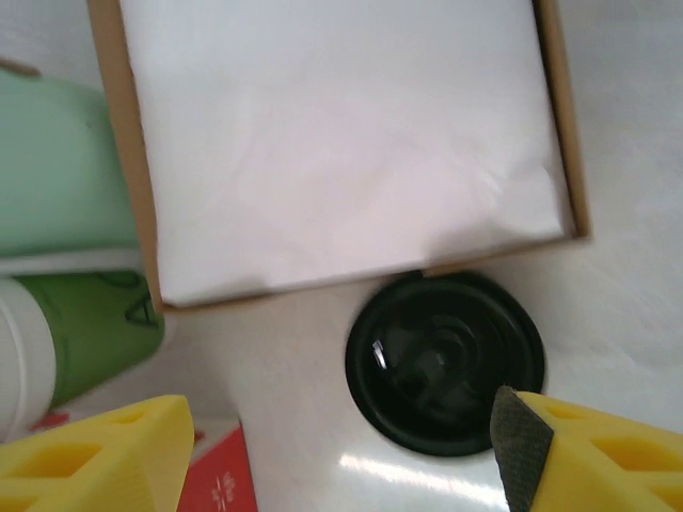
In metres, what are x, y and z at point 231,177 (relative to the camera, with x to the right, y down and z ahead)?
(-0.054, -0.041, 0.215)

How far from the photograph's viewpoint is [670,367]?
187 mm

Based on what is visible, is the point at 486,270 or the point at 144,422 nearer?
the point at 144,422

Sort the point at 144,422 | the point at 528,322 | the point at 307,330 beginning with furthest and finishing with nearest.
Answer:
the point at 307,330 > the point at 528,322 > the point at 144,422

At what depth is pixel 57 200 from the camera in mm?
207

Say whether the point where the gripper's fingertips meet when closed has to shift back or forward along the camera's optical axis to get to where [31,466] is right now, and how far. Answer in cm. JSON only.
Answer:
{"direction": "back", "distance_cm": 2.8}

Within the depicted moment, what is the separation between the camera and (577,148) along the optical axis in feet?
0.492

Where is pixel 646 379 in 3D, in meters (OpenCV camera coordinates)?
(0.143, 0.056, 0.191)

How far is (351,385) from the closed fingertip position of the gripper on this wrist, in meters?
0.117

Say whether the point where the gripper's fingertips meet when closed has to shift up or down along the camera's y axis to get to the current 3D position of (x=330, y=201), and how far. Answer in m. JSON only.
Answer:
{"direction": "up", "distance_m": 0.061}

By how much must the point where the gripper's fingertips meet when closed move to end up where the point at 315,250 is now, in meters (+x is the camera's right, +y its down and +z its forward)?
(-0.012, -0.039, 0.109)

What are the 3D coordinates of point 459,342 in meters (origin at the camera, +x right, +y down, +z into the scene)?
(0.060, 0.041, 0.203)

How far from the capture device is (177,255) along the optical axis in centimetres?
23.2

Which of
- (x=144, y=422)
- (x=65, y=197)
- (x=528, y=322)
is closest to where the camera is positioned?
(x=144, y=422)

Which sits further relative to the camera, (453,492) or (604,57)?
(453,492)

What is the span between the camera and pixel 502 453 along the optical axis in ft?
0.287

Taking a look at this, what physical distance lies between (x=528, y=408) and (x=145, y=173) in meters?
0.226

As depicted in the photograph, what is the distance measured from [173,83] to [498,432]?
8.80 inches

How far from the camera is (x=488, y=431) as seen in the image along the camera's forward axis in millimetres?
194

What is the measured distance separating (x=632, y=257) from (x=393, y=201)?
11.2 centimetres

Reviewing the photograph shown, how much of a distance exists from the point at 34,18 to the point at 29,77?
16.3 centimetres

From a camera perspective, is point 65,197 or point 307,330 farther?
point 307,330

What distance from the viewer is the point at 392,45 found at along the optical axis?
17.7 centimetres

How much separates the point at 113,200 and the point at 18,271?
5.9 cm

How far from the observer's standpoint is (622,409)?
19.6 cm

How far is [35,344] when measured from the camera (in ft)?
0.622

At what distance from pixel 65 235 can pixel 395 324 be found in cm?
18.1
